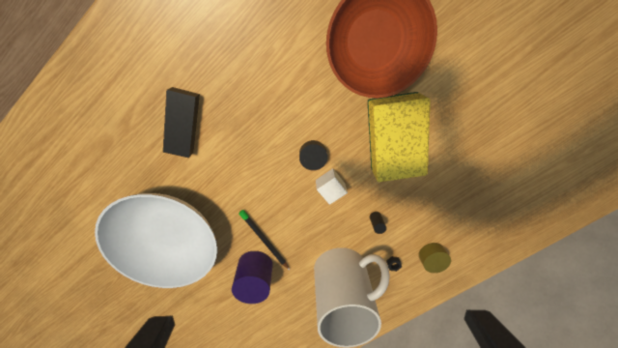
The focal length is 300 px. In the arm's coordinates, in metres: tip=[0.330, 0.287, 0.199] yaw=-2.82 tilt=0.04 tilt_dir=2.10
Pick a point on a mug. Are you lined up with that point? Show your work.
Mug: at (348, 289)
Going straight down, the gripper lands at: (305, 111)
Gap right in the image ≈ 0.049 m
Gap up in the image ≈ -0.201 m
Image right, in the arm's axes = (cos(yaw), sin(yaw)) = (cos(-2.82), sin(-2.82)) = (-0.949, -0.316)
Image up, in the arm's axes = (-sin(yaw), cos(yaw)) = (0.316, -0.949)
Move = gap right · image right + gap up · image up = 0.049 · (-0.949, -0.316) + (-0.201) · (0.316, -0.949) = (-0.110, 0.175) m
New position = tip + move = (0.330, 0.287) + (-0.110, 0.175) = (0.220, 0.462) m
Distance to move = √((-0.110)² + 0.175²) = 0.207 m
Lined up (within 0.02 m)? 0.207 ≥ 0.02, so no
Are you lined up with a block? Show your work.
Block: at (180, 122)
Going straight down, the gripper lands at: (305, 111)
Gap right in the image ≈ -0.139 m
Gap up in the image ≈ -0.005 m
Image right, in the arm's axes = (cos(yaw), sin(yaw)) = (cos(-2.82), sin(-2.82)) = (-0.949, -0.316)
Image up, in the arm's axes = (-sin(yaw), cos(yaw)) = (0.316, -0.949)
Move = gap right · image right + gap up · image up = -0.139 · (-0.949, -0.316) + (-0.005) · (0.316, -0.949) = (0.130, 0.049) m
New position = tip + move = (0.330, 0.287) + (0.130, 0.049) = (0.460, 0.336) m
Distance to move = √(0.130² + 0.049²) = 0.139 m
Lined up (within 0.02 m)? 0.139 ≥ 0.02, so no
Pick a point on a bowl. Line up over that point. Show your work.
Bowl: at (380, 44)
Going straight down, the gripper lands at: (305, 111)
Gap right in the image ≈ 0.079 m
Gap up in the image ≈ 0.071 m
Image right, in the arm's axes = (cos(yaw), sin(yaw)) = (cos(-2.82), sin(-2.82)) = (-0.949, -0.316)
Image up, in the arm's axes = (-sin(yaw), cos(yaw)) = (0.316, -0.949)
Move = gap right · image right + gap up · image up = 0.079 · (-0.949, -0.316) + 0.071 · (0.316, -0.949) = (-0.053, -0.092) m
New position = tip + move = (0.330, 0.287) + (-0.053, -0.092) = (0.277, 0.195) m
Distance to move = √((-0.053)² + (-0.092)²) = 0.106 m
Already lined up (within 0.02 m)? 0.106 ≥ 0.02, so no
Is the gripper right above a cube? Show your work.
Cube: at (330, 187)
Going straight down, the gripper lands at: (305, 111)
Gap right in the image ≈ 0.029 m
Gap up in the image ≈ -0.084 m
Image right, in the arm's axes = (cos(yaw), sin(yaw)) = (cos(-2.82), sin(-2.82)) = (-0.949, -0.316)
Image up, in the arm's axes = (-sin(yaw), cos(yaw)) = (0.316, -0.949)
Move = gap right · image right + gap up · image up = 0.029 · (-0.949, -0.316) + (-0.084) · (0.316, -0.949) = (-0.054, 0.071) m
New position = tip + move = (0.330, 0.287) + (-0.054, 0.071) = (0.276, 0.358) m
Distance to move = √((-0.054)² + 0.071²) = 0.089 m
Lined up (within 0.02 m)? 0.089 ≥ 0.02, so no
